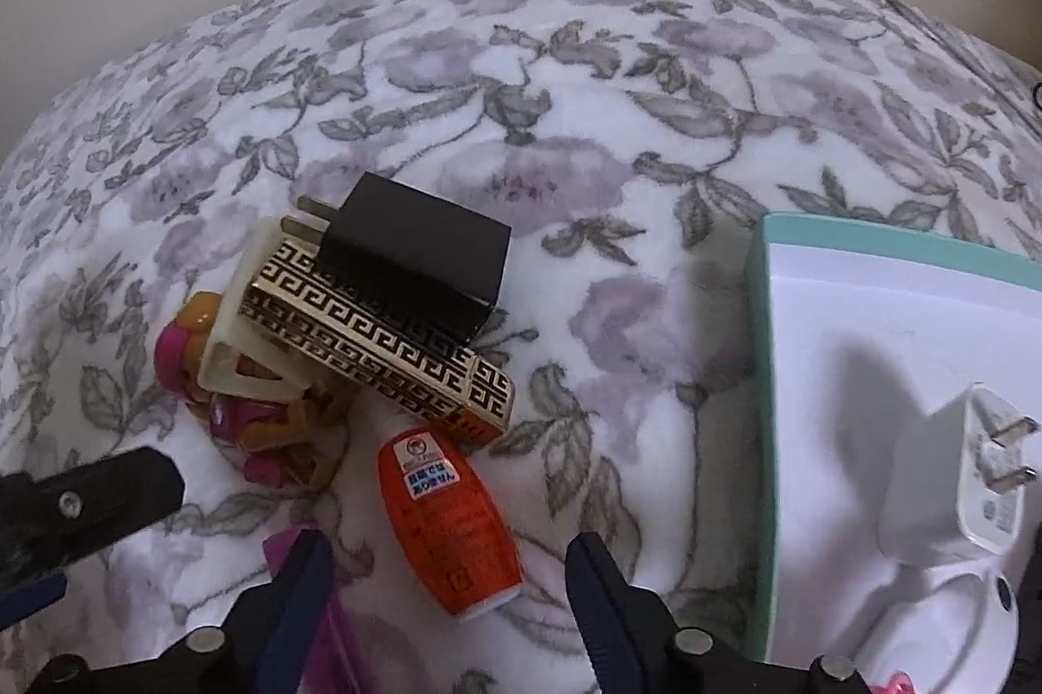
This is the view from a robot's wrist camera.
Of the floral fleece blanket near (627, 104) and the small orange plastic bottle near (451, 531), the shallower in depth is the small orange plastic bottle.
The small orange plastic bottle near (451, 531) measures 2.7 centimetres across.
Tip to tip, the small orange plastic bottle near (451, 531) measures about 5.3 centimetres.
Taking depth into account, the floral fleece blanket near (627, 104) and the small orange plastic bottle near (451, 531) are 18.8 centimetres apart.
